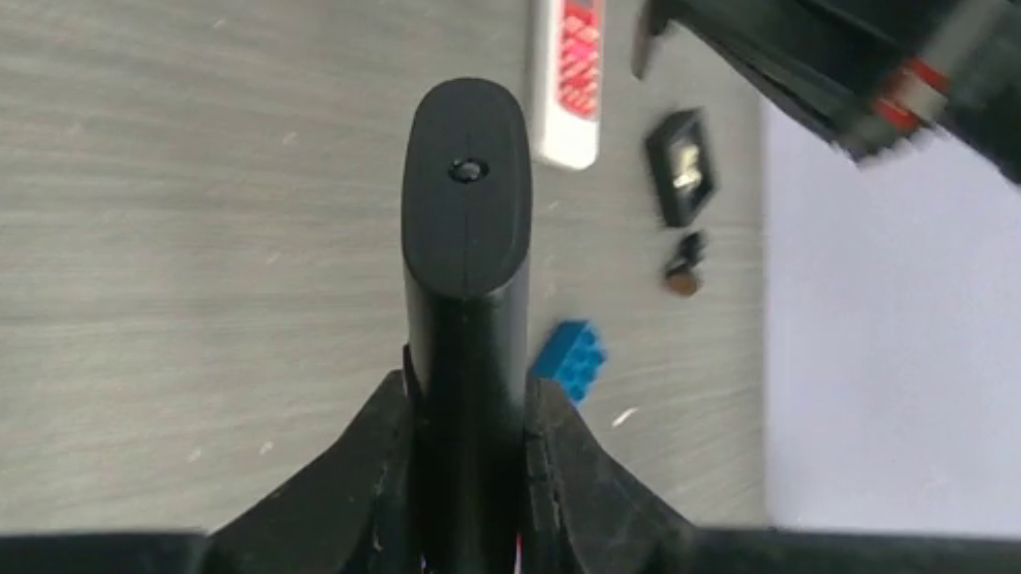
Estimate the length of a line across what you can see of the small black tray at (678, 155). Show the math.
Real size ≈ 7.9 cm
Edge pixels: (669, 115), (695, 218)
Apparent size = sqrt((695 - 669)^2 + (218 - 115)^2) = 106 px
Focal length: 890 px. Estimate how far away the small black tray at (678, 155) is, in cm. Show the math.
Distance from the camera = focal length * real size / apparent size = 890 * 7.9 / 106 = 66.3 cm
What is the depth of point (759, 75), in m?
0.295
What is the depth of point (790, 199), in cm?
84.9
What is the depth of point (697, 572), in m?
0.034
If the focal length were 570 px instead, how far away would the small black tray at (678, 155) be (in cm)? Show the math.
Distance from the camera = focal length * real size / apparent size = 570 * 7.9 / 106 = 42.5 cm
